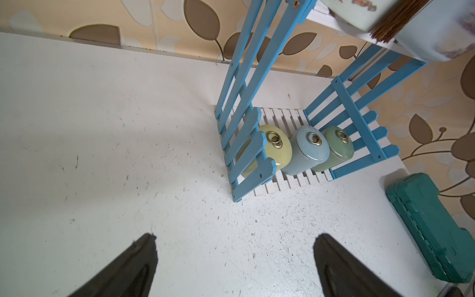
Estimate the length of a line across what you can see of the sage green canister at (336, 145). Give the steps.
Physical span ~ 8.3 cm
Endpoints: (330, 167), (342, 130)
Span in the image = sqrt((342 - 330)**2 + (167 - 130)**2) = 39 px
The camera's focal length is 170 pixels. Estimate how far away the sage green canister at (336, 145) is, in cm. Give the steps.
Distance = focal length * physical span / span in the image = 170 * 8.3 / 39 = 36.2 cm
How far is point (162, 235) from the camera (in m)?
0.26
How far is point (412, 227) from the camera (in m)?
0.46
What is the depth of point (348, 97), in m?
0.39
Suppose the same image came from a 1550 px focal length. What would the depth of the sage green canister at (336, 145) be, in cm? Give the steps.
Distance = focal length * physical span / span in the image = 1550 * 8.3 / 39 = 329.9 cm
